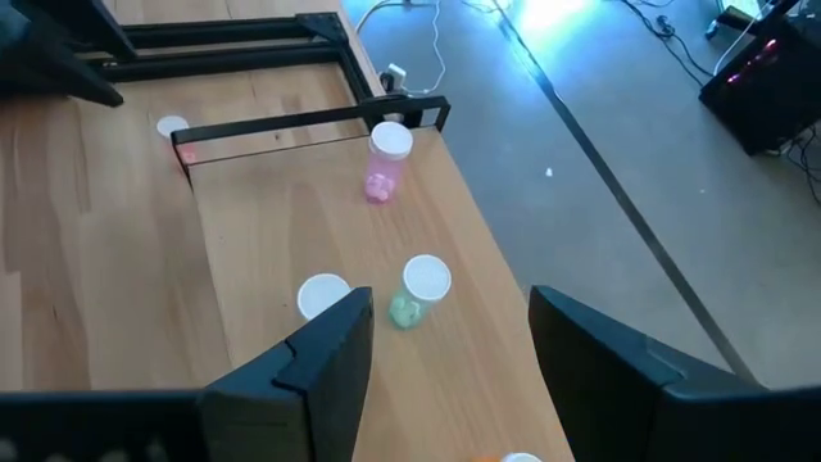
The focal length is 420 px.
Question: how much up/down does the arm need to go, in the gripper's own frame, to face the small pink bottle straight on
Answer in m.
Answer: up by 0.019 m

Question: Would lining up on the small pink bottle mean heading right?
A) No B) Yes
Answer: A

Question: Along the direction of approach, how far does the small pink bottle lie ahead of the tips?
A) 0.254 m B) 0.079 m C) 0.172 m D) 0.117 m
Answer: C

